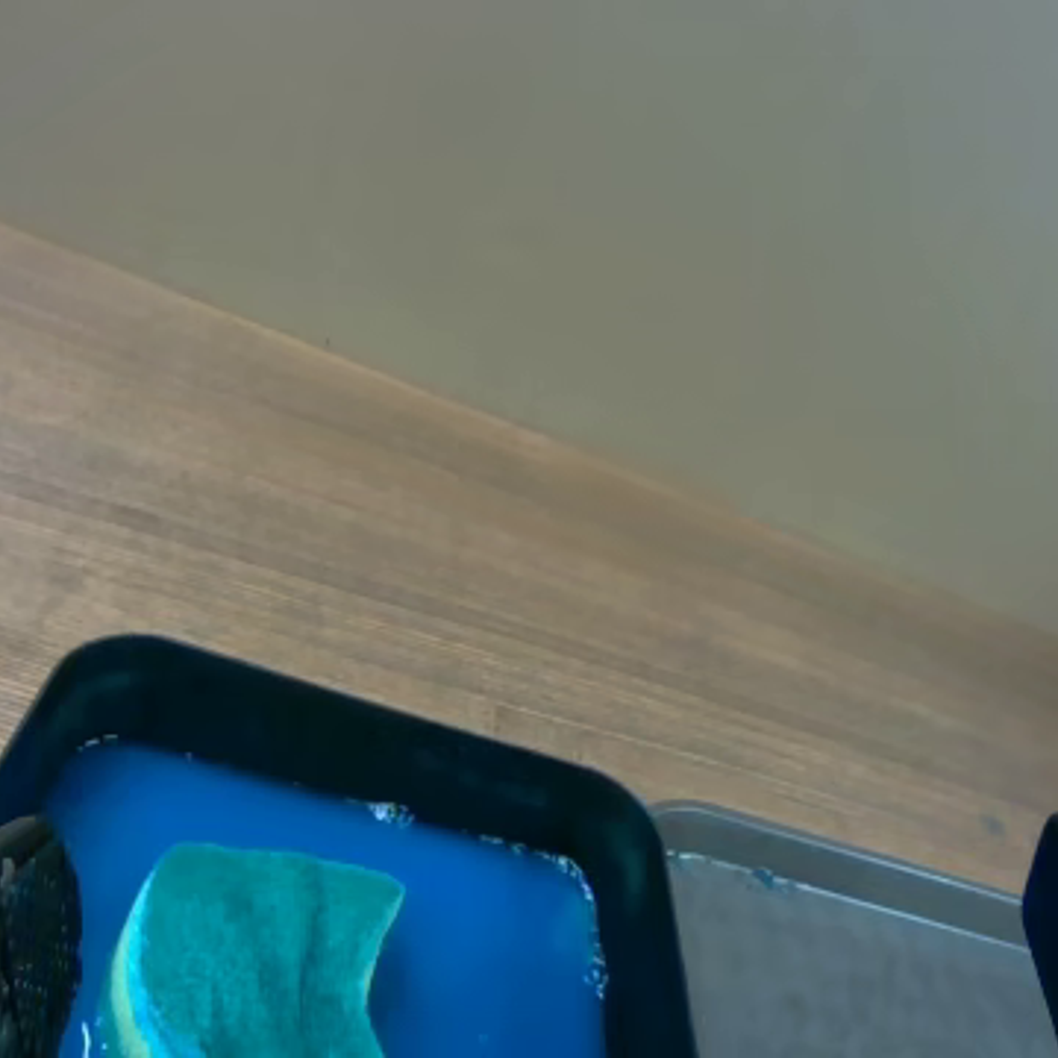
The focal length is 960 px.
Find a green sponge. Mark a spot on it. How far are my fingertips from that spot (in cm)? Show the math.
Where the fingertips would meet: at (544, 868), depth ≈ 9.5 cm
Green sponge: at (248, 944), depth ≈ 22.5 cm
Ahead = object depth - fingertip depth = 22.5 - 9.5 = 13.0 cm
Right of the fingertips ≈ -7.1 cm
Down from the fingertips ≈ 6.4 cm
Straight-line distance = √(ahead² + right² + down²) = √(13.0² + (-7.1)² + 6.4²) = 16.1 cm
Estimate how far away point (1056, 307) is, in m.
0.591
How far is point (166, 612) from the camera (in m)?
0.350
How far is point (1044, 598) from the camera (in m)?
0.717
